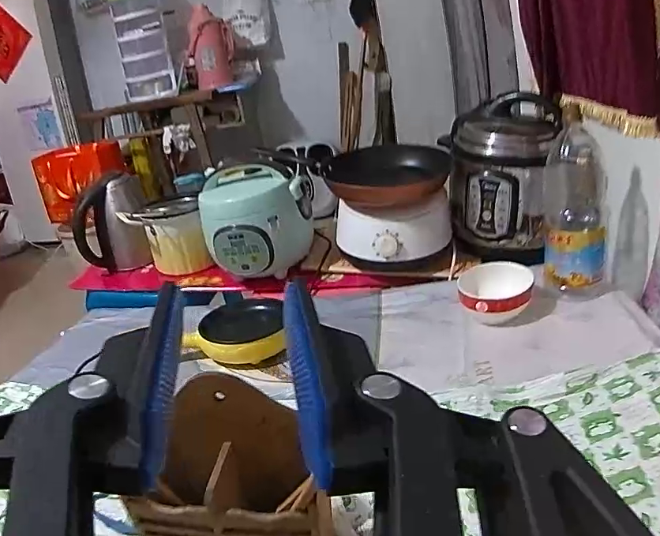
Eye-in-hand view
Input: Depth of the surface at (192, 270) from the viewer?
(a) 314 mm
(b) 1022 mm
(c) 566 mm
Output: b
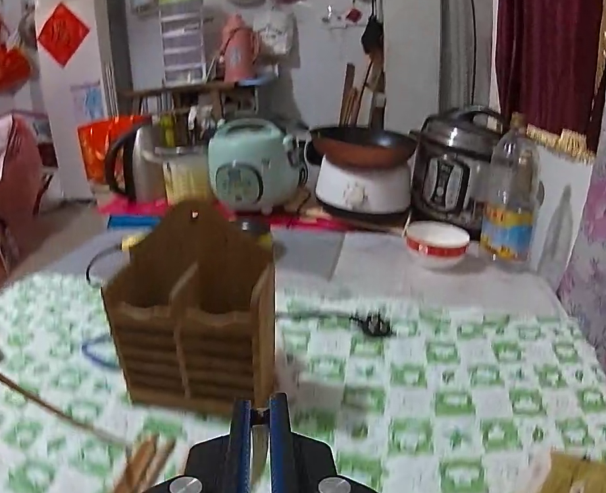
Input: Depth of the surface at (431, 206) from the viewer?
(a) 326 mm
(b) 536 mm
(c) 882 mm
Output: c
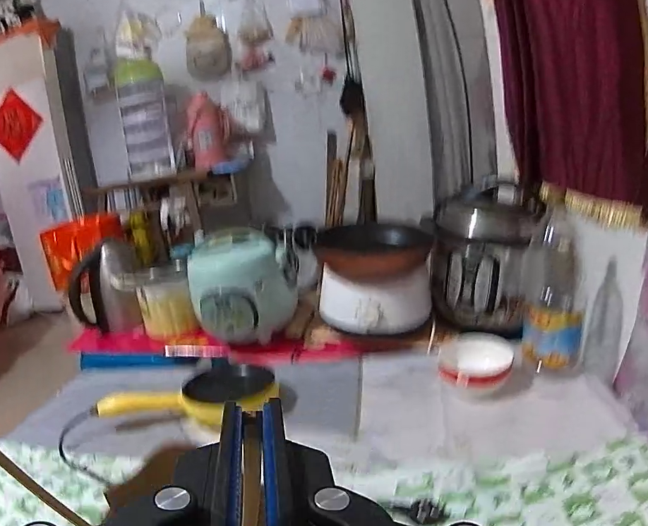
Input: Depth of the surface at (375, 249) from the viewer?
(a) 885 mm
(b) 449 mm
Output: a
